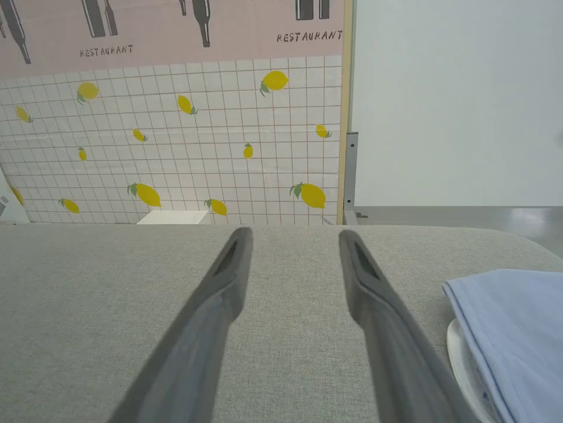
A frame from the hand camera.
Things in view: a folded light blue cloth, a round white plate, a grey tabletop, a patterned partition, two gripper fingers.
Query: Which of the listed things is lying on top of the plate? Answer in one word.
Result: Cloth
Query: What's the straight distance from the spot at (200, 214) over to the plain white wall @ (497, 100)?
Result: 104.9 cm
Query: What is the depth value of the spot at (200, 214)?
Result: 101.9 cm
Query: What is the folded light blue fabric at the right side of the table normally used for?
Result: Fabric like this is normally used for wiping or drying things.
Query: The cloth @ (293, 235) or the plain white wall @ (497, 100): which one is farther away from the camera?
Result: The plain white wall
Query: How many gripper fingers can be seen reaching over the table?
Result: Two fingers
Query: Any idea how far the spot at (362, 81) is from the cloth @ (293, 235)?
Result: 71.9 cm
